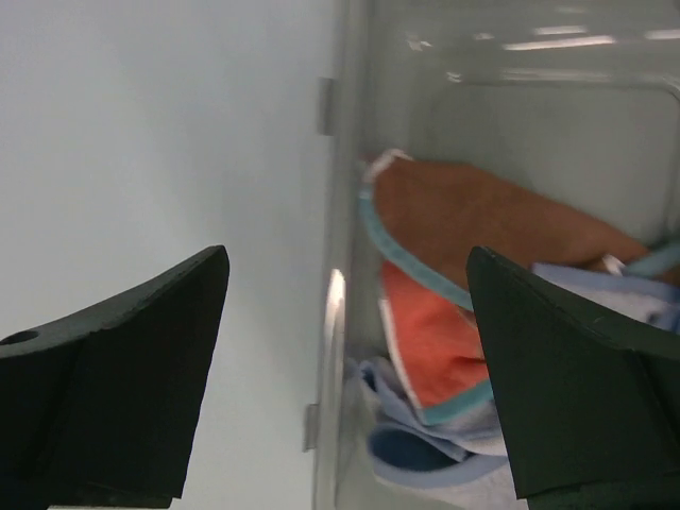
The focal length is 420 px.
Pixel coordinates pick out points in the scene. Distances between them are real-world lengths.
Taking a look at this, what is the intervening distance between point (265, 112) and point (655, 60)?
1.086ft

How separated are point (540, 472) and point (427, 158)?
30.6 cm

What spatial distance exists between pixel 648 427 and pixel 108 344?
9.5cm

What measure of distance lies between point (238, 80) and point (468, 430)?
1.261ft

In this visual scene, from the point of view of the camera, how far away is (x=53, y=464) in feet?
0.21

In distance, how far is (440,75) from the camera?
1.194 ft

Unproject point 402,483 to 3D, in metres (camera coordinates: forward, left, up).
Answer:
(0.325, -0.046, -0.184)

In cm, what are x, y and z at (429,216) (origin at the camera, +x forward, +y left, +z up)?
(35.5, -7.4, 3.6)

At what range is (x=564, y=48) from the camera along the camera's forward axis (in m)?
0.33

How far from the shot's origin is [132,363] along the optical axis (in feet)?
0.28

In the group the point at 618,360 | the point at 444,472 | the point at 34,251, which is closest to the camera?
the point at 618,360

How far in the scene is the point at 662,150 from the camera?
1.079 feet

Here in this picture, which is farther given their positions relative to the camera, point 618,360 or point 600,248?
point 600,248

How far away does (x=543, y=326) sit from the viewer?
0.09 m

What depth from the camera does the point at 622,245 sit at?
330 mm

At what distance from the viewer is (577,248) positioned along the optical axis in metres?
0.33

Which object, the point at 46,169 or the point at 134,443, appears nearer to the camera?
the point at 134,443

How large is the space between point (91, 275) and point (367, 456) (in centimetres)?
33.3

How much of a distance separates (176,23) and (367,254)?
30.9 cm

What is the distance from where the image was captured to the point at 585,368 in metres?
0.08

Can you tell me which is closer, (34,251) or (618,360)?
(618,360)

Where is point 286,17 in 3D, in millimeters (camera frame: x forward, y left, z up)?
(393, 58, 235)

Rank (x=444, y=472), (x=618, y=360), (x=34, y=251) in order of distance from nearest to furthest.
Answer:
(x=618, y=360) < (x=444, y=472) < (x=34, y=251)
